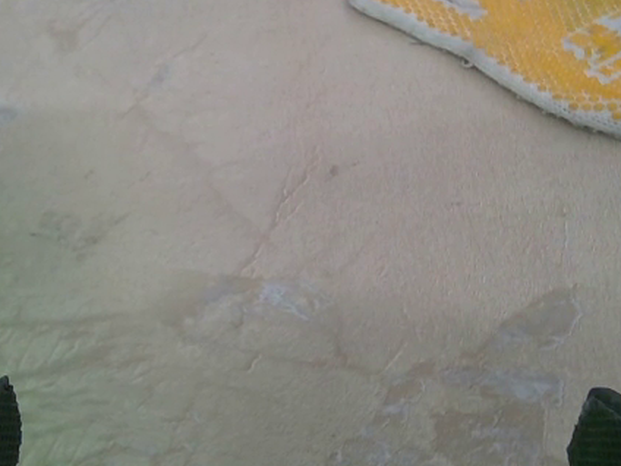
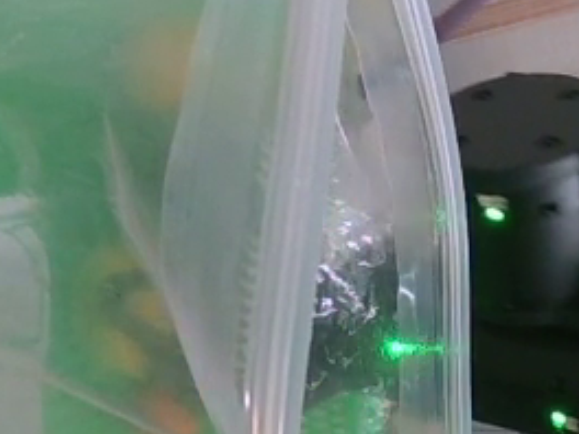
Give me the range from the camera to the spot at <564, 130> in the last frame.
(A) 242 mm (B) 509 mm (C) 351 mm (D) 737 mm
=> A
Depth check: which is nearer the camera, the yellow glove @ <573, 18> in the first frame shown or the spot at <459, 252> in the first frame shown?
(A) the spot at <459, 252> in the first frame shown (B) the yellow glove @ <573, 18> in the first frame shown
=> A
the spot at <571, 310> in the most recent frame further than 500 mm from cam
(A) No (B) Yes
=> A
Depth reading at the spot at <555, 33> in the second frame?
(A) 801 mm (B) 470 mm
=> A
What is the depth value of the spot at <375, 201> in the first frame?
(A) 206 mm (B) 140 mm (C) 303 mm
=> A
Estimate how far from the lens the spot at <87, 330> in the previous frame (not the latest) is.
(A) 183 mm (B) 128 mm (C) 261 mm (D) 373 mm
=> A
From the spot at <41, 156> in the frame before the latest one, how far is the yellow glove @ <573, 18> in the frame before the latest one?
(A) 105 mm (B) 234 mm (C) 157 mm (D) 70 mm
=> B
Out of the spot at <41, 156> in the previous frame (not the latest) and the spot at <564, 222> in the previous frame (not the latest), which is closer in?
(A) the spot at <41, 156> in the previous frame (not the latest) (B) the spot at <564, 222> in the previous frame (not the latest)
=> B
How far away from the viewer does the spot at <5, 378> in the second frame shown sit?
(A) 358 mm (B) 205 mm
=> A
